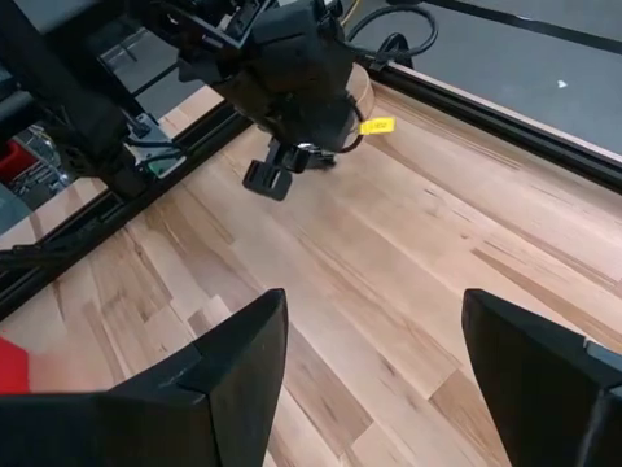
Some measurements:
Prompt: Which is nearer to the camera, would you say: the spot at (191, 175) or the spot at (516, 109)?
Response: the spot at (191, 175)

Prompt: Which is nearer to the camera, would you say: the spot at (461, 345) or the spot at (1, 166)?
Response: the spot at (461, 345)

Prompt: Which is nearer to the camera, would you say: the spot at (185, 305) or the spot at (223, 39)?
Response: the spot at (223, 39)

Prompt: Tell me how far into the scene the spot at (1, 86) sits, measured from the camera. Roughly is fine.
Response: around 886 millimetres

